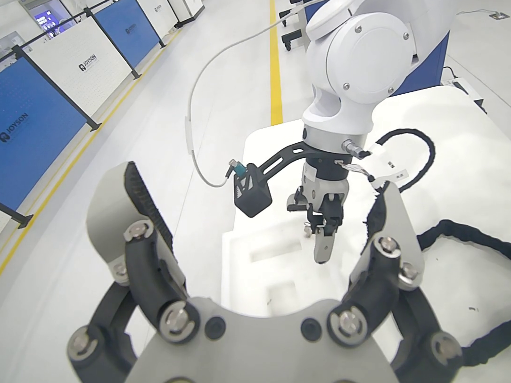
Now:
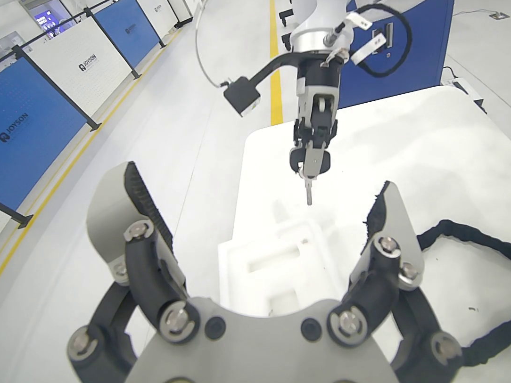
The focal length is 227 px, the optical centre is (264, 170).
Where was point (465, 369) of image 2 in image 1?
[465, 369]
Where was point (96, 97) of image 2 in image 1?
[96, 97]
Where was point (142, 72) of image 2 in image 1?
[142, 72]
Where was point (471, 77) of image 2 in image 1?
[470, 76]
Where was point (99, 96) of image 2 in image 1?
[99, 96]
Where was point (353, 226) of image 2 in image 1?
[353, 226]
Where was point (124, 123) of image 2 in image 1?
[124, 123]
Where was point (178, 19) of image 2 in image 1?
[178, 19]
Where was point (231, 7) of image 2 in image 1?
[231, 7]
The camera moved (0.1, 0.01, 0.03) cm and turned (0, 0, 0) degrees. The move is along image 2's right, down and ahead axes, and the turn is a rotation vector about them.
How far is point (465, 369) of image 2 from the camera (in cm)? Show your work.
Same point in image 1: (465, 369)
Lens distortion: too large to triangulate
Estimated depth ≈ 25.3 cm
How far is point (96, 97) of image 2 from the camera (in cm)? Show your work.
Same point in image 1: (96, 97)
Lens distortion: too large to triangulate
Estimated depth ≈ 304.4 cm
